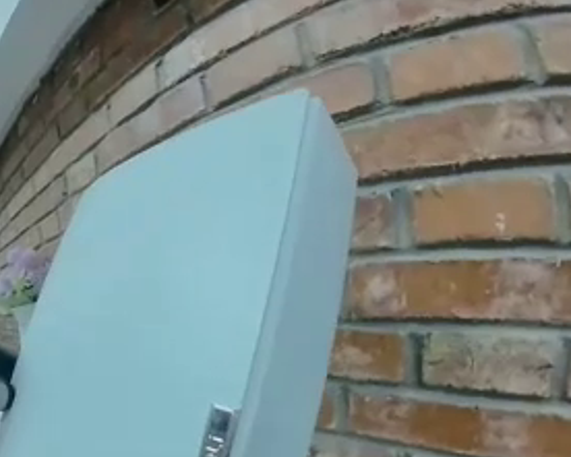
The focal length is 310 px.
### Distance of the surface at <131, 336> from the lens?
12.0 cm.

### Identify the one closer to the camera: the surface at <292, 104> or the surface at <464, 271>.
The surface at <292, 104>.

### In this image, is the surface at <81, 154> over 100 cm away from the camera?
No.

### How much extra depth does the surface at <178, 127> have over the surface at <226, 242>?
26.5 cm.

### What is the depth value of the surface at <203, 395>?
9.8 cm.

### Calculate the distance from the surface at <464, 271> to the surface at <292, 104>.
18.9 cm.

